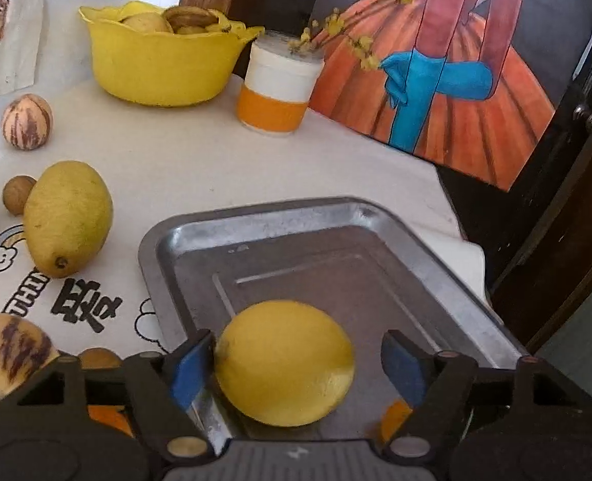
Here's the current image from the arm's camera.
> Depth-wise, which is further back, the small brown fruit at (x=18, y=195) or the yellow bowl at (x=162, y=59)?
yellow bowl
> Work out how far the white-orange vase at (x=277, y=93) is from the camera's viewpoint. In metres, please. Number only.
0.378
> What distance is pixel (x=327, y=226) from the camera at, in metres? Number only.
0.287
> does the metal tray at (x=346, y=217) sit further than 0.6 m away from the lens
no
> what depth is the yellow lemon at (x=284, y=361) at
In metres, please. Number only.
0.128
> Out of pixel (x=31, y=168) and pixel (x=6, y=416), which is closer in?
pixel (x=6, y=416)
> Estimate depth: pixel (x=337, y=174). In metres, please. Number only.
0.384
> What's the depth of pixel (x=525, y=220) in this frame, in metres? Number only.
0.866
